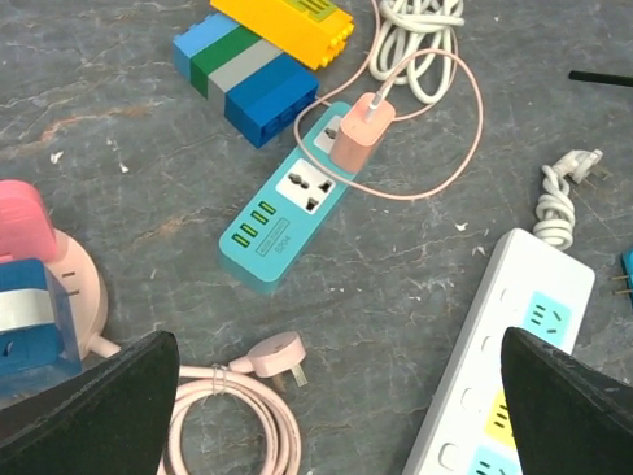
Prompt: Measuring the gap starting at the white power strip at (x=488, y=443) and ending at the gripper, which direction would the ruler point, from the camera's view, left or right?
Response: Left.

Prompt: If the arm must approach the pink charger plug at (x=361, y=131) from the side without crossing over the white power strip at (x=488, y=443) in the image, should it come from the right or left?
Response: Left.

